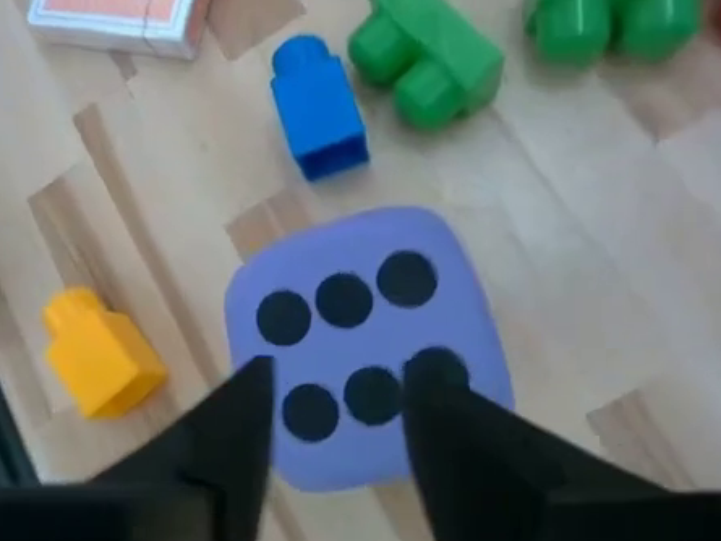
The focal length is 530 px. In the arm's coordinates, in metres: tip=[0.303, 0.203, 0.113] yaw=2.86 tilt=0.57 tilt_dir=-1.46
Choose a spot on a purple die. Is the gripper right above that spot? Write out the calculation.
Purple die: pixel (366, 342)
Spot straight below the gripper: (361, 377)
Offset right in the picture ≈ 0.001 m
Offset up in the picture ≈ 0.010 m
Picture right, in the arm's axes = (cos(yaw), sin(yaw)) = (cos(2.86), sin(2.86)) = (-0.961, 0.278)
Picture up, in the arm's axes = (-sin(yaw), cos(yaw)) = (-0.278, -0.961)
Move = offset right · picture right + offset up · picture up = 0.001 · (-0.961, 0.278) + 0.010 · (-0.278, -0.961) = (-0.004, -0.009) m
Target = tip + move = (0.303, 0.203) + (-0.004, -0.009) = (0.299, 0.194) m
Distance to move = √((-0.004)² + (-0.009)²) = 0.010 m
Lined up (within 0.02 m)? 0.010 < 0.02, so yes
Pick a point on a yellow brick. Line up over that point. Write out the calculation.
Yellow brick: pixel (99, 352)
Spot straight below the gripper: (361, 377)
Offset right in the picture ≈ -0.115 m
Offset up in the picture ≈ 0.009 m
Picture right, in the arm's axes = (cos(yaw), sin(yaw)) = (cos(2.86), sin(2.86)) = (-0.961, 0.278)
Picture up, in the arm's axes = (-sin(yaw), cos(yaw)) = (-0.278, -0.961)
Move = offset right · picture right + offset up · picture up = -0.115 · (-0.961, 0.278) + 0.009 · (-0.278, -0.961) = (0.108, -0.041) m
Target = tip + move = (0.303, 0.203) + (0.108, -0.041) = (0.411, 0.162) m
Distance to move = √(0.108² + (-0.041)²) = 0.116 m
Already lined up (within 0.02 m)? 0.116 ≥ 0.02, so no
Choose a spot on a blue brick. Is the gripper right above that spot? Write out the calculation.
Blue brick: pixel (318, 112)
Spot straight below the gripper: (361, 377)
Offset right in the picture ≈ -0.021 m
Offset up in the picture ≈ 0.108 m
Picture right, in the arm's axes = (cos(yaw), sin(yaw)) = (cos(2.86), sin(2.86)) = (-0.961, 0.278)
Picture up, in the arm's axes = (-sin(yaw), cos(yaw)) = (-0.278, -0.961)
Move = offset right · picture right + offset up · picture up = -0.021 · (-0.961, 0.278) + 0.108 · (-0.278, -0.961) = (-0.010, -0.110) m
Target = tip + move = (0.303, 0.203) + (-0.010, -0.110) = (0.293, 0.093) m
Distance to move = √((-0.010)² + (-0.110)²) = 0.110 m
Lined up (within 0.02 m)? 0.110 ≥ 0.02, so no
